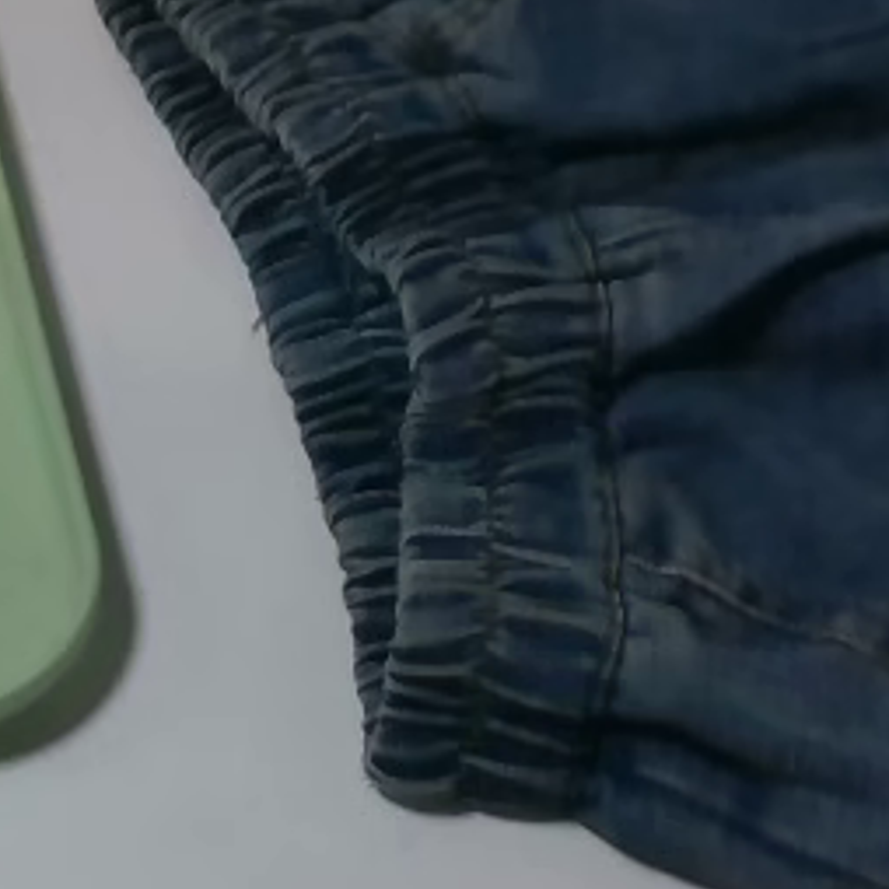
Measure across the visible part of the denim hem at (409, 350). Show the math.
Real size ~ 6.5 cm
Endpoints: (291, 392), (601, 283)
Apparent size = sqrt((601 - 291)**2 + (392 - 283)**2) = 329 px
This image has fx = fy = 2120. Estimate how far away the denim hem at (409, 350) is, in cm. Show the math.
Distance from the camera = focal length * real size / apparent size = 2120 * 6.5 / 329 = 41.9 cm
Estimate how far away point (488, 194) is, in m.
0.437
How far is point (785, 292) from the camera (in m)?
0.434
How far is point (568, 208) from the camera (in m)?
0.440
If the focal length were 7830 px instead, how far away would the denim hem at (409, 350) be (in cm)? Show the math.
Distance from the camera = focal length * real size / apparent size = 7830 * 6.5 / 329 = 154.7 cm
